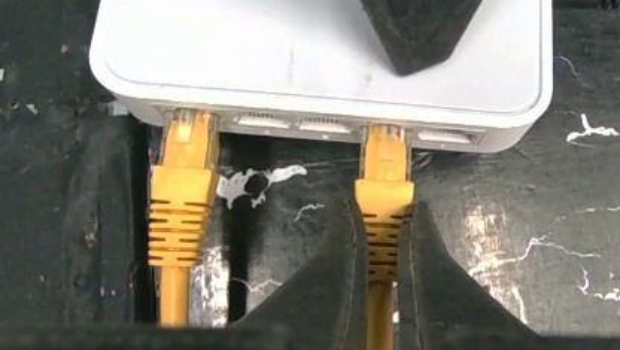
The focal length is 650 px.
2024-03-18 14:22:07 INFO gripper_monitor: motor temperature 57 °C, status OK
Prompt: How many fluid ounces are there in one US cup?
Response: There are 8 US fluid ounces in one US cup.

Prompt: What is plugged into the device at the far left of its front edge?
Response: It is a network cable with a clear plastic connector.

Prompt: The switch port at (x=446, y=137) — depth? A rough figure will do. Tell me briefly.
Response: It's about 147 millimeters away.

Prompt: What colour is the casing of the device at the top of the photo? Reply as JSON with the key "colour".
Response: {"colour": "white"}

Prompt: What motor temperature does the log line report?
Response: 57 °C

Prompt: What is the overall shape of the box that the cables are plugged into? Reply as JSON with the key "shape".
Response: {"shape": "rectangular with rounded corners"}

